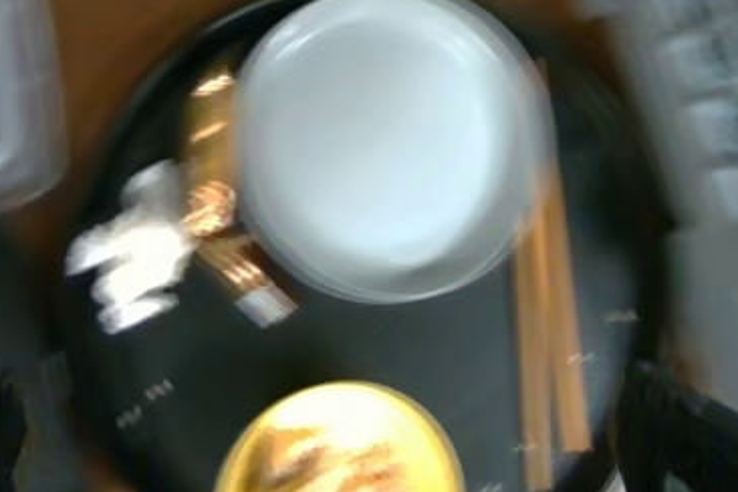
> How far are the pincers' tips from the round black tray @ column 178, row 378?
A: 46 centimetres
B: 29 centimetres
B: 29 centimetres
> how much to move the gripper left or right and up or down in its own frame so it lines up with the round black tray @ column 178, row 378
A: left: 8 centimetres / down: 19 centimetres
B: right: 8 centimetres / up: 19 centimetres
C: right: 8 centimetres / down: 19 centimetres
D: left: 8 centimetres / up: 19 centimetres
A: left: 8 centimetres / down: 19 centimetres
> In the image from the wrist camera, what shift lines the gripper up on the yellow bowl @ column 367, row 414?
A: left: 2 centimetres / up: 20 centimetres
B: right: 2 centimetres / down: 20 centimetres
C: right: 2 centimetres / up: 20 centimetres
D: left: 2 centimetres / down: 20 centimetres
B: right: 2 centimetres / down: 20 centimetres
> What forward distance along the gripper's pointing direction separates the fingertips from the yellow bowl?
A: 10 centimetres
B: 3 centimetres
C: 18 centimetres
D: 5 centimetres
C: 18 centimetres
